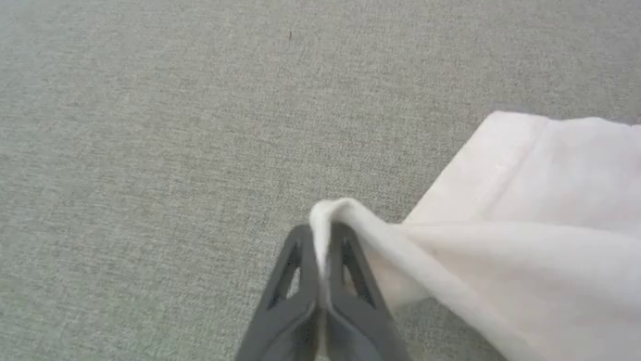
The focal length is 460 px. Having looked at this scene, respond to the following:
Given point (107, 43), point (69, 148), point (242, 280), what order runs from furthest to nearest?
point (107, 43) → point (69, 148) → point (242, 280)

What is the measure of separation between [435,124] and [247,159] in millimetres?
77

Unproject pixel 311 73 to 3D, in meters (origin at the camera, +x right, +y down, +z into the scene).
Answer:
(-0.004, -0.049, 0.210)

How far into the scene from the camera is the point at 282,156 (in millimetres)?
180

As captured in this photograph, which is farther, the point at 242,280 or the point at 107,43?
the point at 107,43

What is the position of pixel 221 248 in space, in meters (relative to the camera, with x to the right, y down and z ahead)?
(-0.033, 0.023, 0.155)

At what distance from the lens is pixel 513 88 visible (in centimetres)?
19.8

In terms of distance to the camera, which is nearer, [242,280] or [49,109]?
[242,280]

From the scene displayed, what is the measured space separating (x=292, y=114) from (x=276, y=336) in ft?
0.433

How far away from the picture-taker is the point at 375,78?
20.6 cm

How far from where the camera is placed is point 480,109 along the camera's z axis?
0.624ft

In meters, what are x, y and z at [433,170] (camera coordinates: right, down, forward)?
(0.042, -0.004, 0.171)

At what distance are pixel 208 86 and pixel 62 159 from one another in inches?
2.61

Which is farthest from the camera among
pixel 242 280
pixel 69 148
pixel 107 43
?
pixel 107 43

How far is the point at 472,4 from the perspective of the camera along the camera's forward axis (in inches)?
9.49

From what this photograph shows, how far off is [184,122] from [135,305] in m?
0.080

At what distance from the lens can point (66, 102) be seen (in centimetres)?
20.5

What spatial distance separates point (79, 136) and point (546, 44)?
217mm

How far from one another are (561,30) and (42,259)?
0.812 feet

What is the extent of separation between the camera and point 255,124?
19.1 cm

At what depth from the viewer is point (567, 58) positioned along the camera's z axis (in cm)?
20.9

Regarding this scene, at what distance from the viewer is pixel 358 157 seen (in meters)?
0.177

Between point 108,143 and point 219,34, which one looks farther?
point 219,34
